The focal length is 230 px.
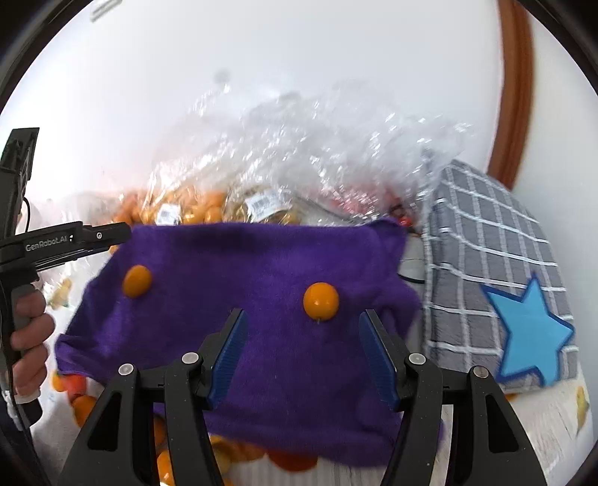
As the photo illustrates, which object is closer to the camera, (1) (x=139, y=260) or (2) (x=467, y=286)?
(2) (x=467, y=286)

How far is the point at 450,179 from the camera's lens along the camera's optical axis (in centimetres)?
25.3

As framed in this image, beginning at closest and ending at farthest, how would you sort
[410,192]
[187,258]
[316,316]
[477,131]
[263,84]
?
1. [316,316]
2. [410,192]
3. [187,258]
4. [263,84]
5. [477,131]

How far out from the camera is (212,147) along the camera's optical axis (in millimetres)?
318

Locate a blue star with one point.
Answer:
[523,329]

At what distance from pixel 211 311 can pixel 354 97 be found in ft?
0.832

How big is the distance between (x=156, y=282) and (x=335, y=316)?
0.700 feet

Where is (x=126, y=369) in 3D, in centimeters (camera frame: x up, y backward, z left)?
(-4.1, -5.7, 6.3)

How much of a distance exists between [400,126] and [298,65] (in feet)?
0.706

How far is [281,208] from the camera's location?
0.300 m

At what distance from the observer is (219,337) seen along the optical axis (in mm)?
84

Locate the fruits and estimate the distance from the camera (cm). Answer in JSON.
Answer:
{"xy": [137, 280], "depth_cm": 21.4}

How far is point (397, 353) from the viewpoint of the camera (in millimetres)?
75

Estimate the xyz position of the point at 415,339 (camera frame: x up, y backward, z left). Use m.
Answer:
(-0.079, -0.186, -0.104)

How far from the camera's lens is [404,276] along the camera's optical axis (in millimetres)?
242

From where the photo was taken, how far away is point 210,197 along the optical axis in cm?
32.1

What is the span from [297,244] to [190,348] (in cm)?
15.7

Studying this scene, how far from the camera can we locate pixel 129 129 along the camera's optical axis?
308mm

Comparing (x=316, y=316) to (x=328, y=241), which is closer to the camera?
(x=316, y=316)
